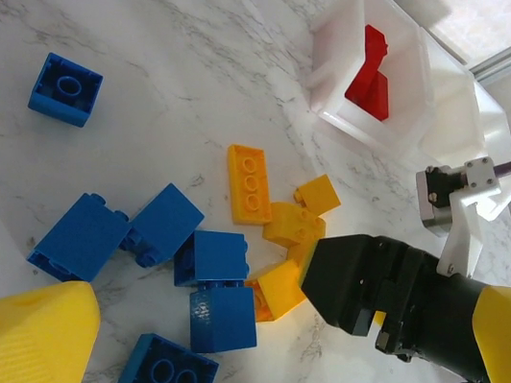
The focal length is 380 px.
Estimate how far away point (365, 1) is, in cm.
43.7
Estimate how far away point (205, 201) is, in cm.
28.7
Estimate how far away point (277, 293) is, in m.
0.265
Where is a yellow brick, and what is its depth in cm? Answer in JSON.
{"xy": [293, 227], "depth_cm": 31.2}
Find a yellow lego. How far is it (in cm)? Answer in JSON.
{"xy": [250, 200], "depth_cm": 30.5}
